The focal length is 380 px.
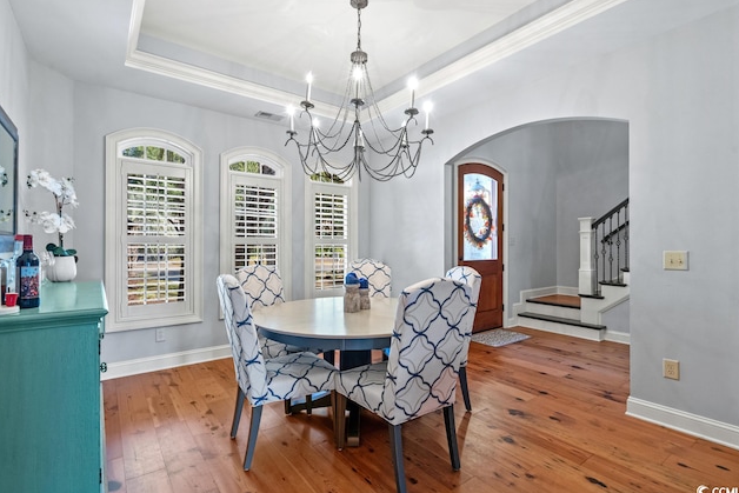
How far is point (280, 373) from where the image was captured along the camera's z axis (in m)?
2.20

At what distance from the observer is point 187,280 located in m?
3.85

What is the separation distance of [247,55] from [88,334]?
2853 mm

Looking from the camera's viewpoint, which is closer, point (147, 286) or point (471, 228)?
point (147, 286)

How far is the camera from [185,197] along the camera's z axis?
383 centimetres

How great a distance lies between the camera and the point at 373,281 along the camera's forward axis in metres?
3.76

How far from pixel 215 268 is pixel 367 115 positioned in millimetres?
2402

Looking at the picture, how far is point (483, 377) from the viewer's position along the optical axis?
346 centimetres

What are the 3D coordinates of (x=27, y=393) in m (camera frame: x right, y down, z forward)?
(-1.21, 0.52, 1.35)

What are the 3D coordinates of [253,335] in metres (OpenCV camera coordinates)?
(-0.62, 0.48, 2.02)

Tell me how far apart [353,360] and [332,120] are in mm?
2802

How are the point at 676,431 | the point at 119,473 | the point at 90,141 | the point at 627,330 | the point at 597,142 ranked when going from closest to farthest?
1. the point at 119,473
2. the point at 676,431
3. the point at 90,141
4. the point at 627,330
5. the point at 597,142

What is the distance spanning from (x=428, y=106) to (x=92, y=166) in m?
3.00

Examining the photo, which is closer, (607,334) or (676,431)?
(676,431)

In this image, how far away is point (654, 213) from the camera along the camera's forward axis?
2.59m

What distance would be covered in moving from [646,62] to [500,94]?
1178 millimetres

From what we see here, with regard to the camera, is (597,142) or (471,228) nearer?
(471,228)

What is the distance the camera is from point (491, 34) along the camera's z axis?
118 inches

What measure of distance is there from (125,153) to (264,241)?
156cm

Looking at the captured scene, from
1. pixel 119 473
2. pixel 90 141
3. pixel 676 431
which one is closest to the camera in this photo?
pixel 119 473

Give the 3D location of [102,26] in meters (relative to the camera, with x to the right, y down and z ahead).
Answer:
(-1.71, -1.41, 2.44)

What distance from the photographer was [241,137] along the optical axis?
418 cm

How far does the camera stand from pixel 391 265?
4.98m
